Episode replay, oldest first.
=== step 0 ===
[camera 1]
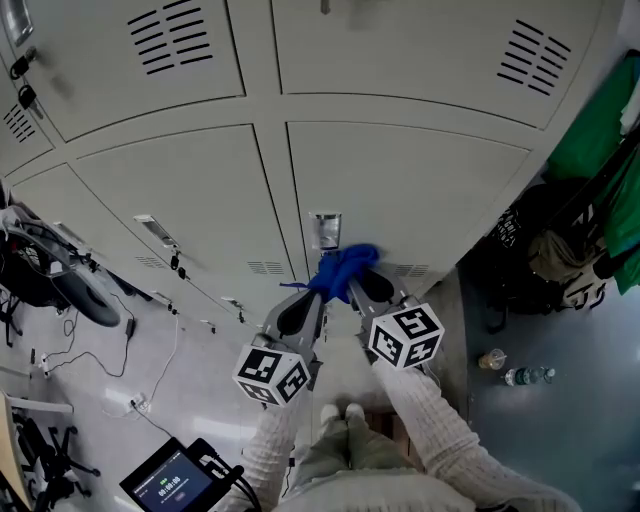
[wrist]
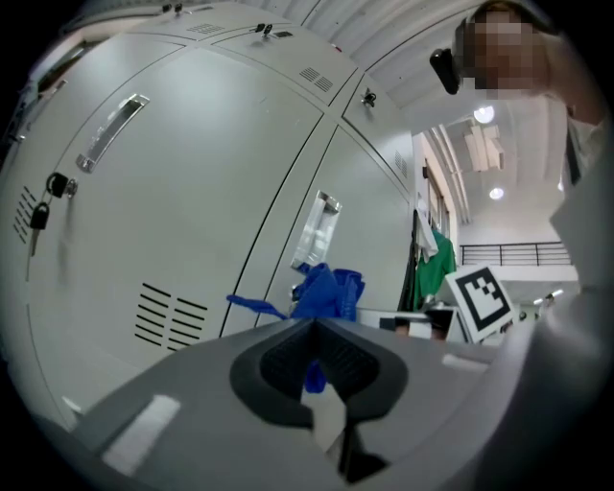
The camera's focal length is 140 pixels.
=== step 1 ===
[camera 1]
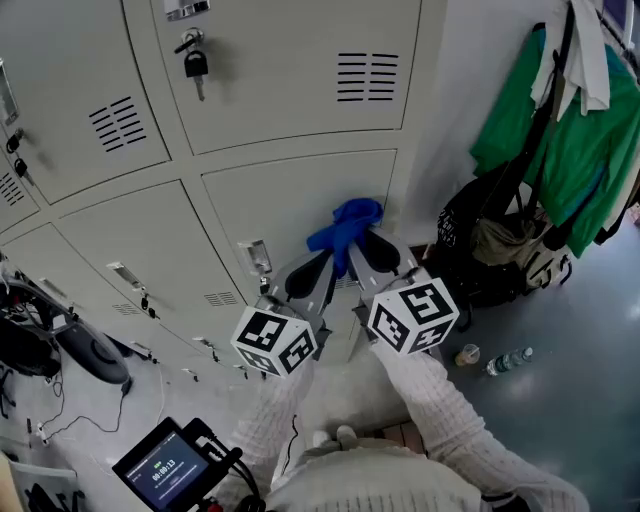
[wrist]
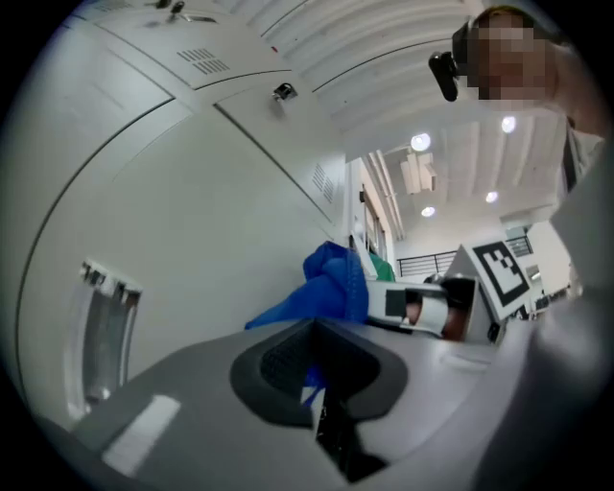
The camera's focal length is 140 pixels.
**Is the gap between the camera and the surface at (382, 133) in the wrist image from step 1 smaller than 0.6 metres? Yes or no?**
No

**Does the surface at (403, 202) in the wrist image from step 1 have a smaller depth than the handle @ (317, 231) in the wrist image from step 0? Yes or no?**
No

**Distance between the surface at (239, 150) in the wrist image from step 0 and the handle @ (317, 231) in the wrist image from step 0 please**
Approximately 0.129 metres

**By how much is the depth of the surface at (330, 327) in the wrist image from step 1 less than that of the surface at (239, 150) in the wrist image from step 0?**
0.042 metres

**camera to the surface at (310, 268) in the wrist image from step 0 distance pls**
Approximately 0.163 metres

